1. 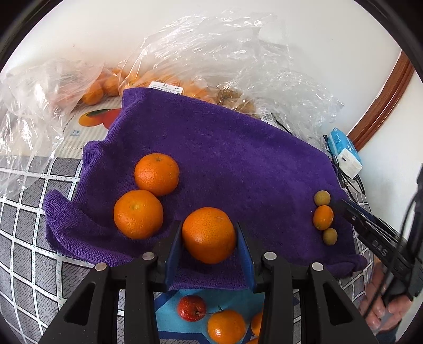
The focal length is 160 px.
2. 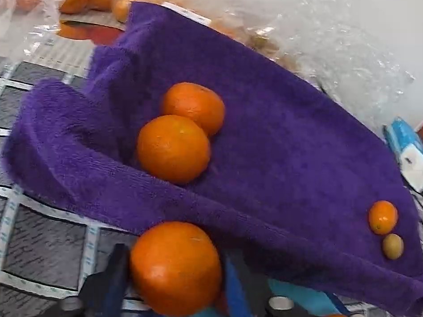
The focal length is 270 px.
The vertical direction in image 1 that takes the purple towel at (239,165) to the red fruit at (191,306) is down.
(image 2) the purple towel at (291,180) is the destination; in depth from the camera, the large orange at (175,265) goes farther
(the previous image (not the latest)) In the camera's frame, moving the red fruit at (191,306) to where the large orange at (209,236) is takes 1 cm right, 6 cm up and 0 cm forward.
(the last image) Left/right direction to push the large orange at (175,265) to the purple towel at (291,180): right.
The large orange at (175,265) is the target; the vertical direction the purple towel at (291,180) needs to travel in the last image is down.
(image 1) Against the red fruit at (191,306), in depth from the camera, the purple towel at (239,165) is farther.
